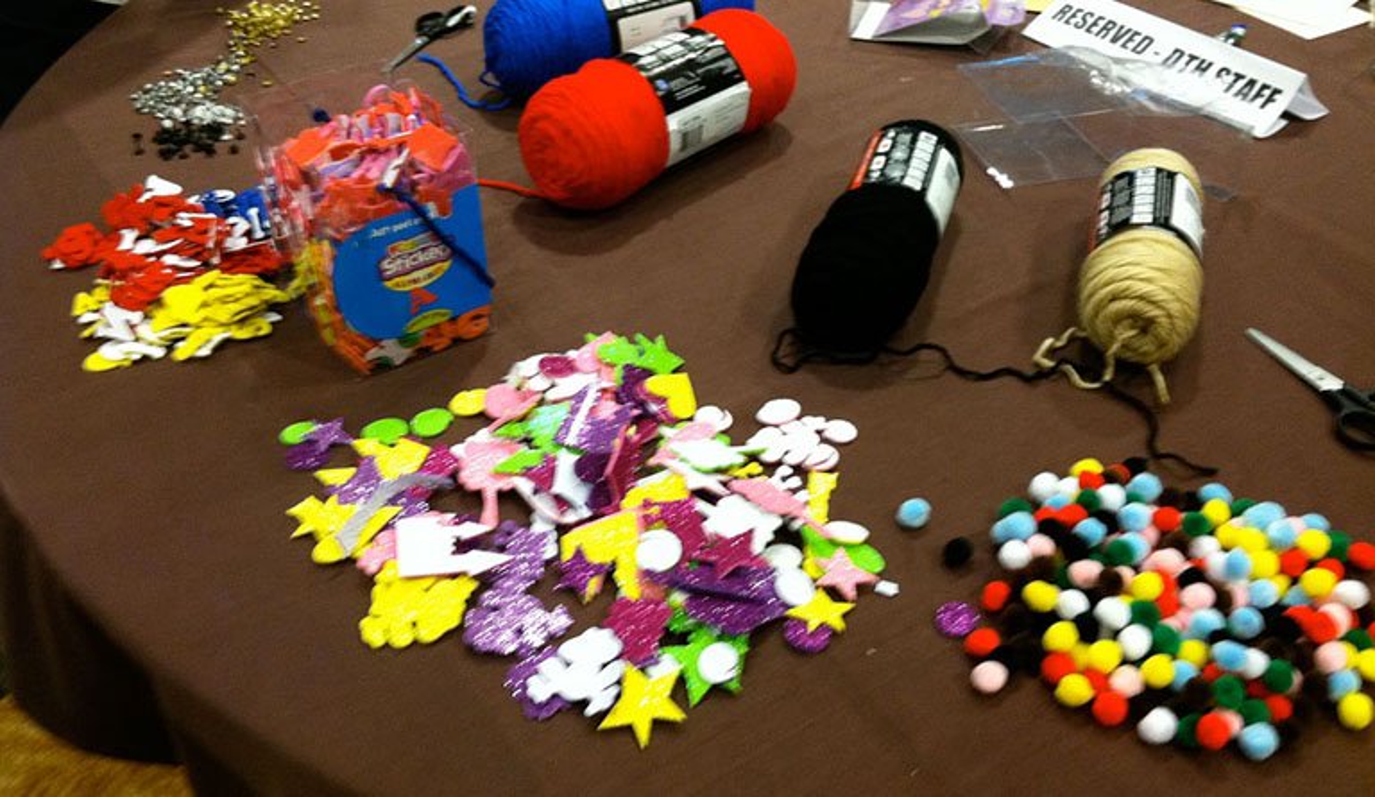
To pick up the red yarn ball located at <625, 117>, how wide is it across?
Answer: The physical width of the red yarn ball located at <625, 117> comes out to 10.0 cm.
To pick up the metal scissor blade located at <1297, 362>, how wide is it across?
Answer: The physical width of the metal scissor blade located at <1297, 362> comes out to 1.3 cm.
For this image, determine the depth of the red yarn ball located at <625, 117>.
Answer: The camera depth at the red yarn ball located at <625, 117> is 113.5 cm.
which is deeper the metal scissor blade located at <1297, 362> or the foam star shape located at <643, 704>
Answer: Checking the metal scissor blade located at <1297, 362> against the foam star shape located at <643, 704>, the farther from the camera turns out to be the metal scissor blade.
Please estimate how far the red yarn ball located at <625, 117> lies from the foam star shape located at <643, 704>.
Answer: The actual distance between the red yarn ball located at <625, 117> and the foam star shape located at <643, 704> is close to 51.7 cm.
